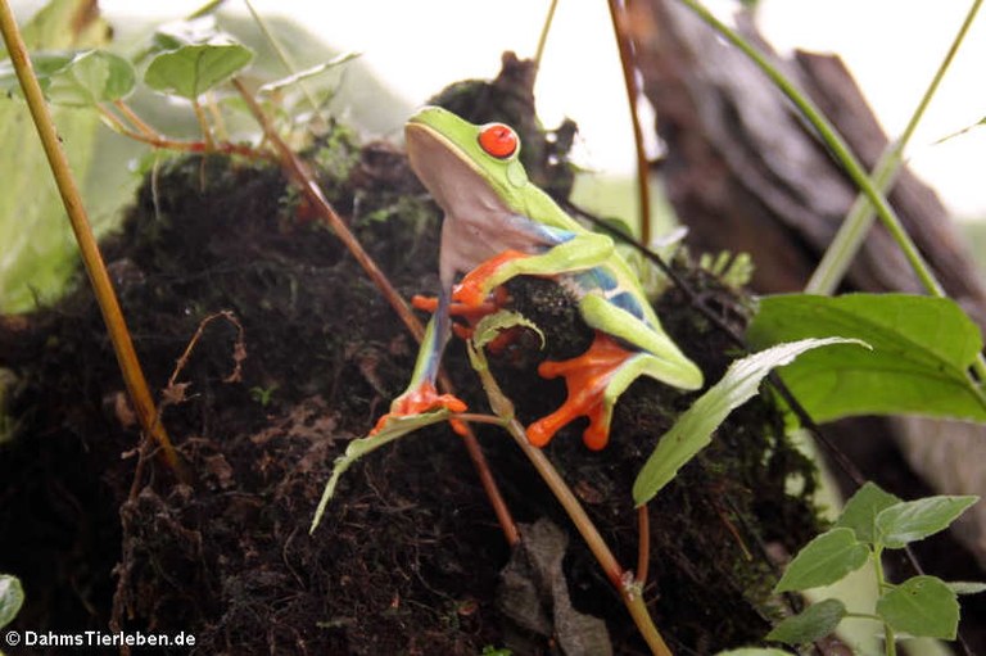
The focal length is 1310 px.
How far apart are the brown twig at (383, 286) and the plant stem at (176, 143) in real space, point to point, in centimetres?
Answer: Approximately 4.4 cm.
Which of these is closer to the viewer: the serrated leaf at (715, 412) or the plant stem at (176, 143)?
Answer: It looks like the serrated leaf is nearer.
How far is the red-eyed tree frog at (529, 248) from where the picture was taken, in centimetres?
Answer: The red-eyed tree frog at (529, 248) sits about 19.4 cm away.
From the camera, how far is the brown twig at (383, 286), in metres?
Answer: It's 0.193 m away.
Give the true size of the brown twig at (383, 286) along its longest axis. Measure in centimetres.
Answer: I'd put the brown twig at (383, 286) at 8.0 cm.
